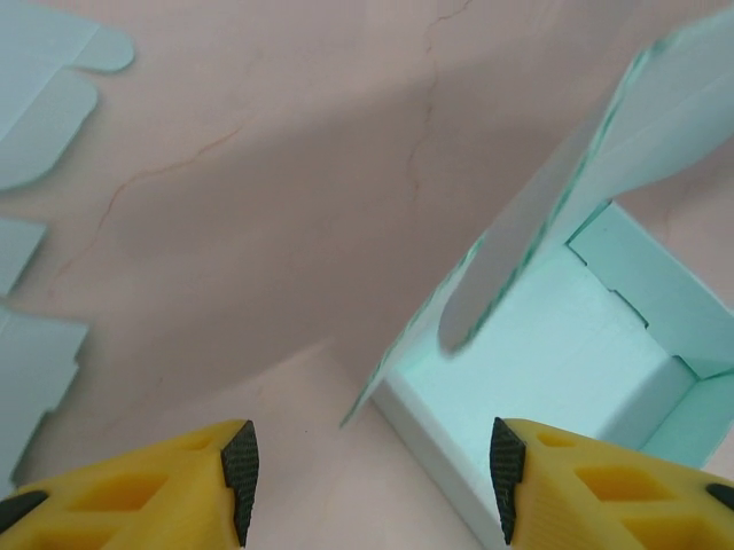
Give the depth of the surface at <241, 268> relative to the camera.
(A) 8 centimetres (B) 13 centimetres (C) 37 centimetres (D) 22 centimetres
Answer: D
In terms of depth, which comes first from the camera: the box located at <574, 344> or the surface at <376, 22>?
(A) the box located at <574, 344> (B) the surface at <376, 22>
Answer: A
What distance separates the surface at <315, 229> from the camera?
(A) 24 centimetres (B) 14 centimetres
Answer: A
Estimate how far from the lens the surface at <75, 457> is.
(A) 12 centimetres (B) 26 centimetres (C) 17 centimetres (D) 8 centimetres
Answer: C
